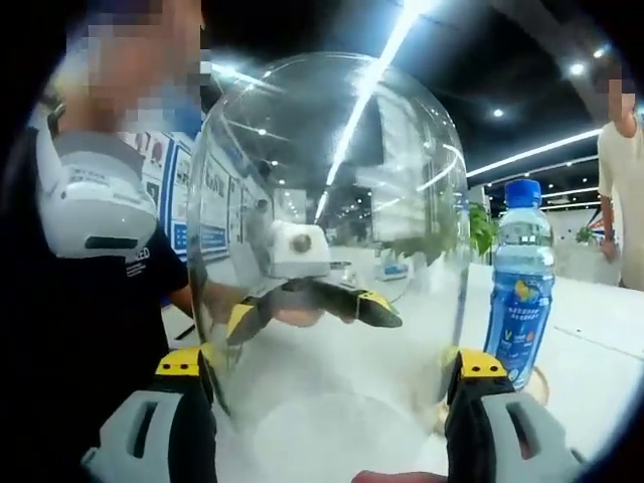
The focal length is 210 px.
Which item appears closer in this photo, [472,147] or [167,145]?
[167,145]

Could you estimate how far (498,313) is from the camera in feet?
0.456

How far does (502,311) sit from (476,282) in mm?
723

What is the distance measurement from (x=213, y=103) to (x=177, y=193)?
1351mm

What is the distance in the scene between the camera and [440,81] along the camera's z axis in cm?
180.0

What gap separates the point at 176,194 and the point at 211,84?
4.654ft

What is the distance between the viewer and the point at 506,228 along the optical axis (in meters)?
0.140

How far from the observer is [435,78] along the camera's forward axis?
5.883 feet

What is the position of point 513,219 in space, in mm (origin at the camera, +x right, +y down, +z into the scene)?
(156, -24, 131)

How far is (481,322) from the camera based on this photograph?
1.126ft

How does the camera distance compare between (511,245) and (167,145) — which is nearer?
(511,245)

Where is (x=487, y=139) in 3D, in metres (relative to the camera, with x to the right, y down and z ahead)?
(2.692, -1.861, 2.576)

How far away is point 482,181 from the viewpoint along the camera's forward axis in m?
3.998

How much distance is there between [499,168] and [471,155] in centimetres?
86.8

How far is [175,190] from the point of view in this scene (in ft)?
5.259

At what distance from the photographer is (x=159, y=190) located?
52.69 inches

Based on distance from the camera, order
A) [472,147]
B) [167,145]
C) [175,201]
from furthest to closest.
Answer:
[472,147]
[175,201]
[167,145]
